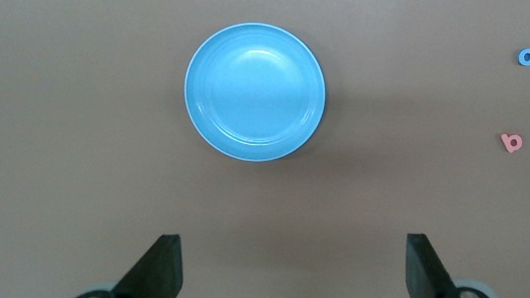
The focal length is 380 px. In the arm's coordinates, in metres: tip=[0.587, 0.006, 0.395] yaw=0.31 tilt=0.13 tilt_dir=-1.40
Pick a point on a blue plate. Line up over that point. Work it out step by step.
Blue plate: at (255, 81)
Where the gripper would land: (316, 84)
Offset right in the image ≈ -0.088 m
Offset up in the image ≈ 0.005 m
Image right, in the arm's axes = (cos(yaw), sin(yaw)) = (cos(0.31), sin(0.31)) = (0.952, 0.305)
Image up, in the arm's axes = (-sin(yaw), cos(yaw)) = (-0.305, 0.952)
Move = offset right · image right + offset up · image up = -0.088 · (0.952, 0.305) + 0.005 · (-0.305, 0.952) = (-0.085, -0.022) m
Goal = tip + move = (0.587, 0.006) + (-0.085, -0.022) = (0.502, -0.016) m
Distance to move = √((-0.085)² + (-0.022)²) = 0.088 m
Already lined up (within 0.02 m)? 0.088 ≥ 0.02, so no
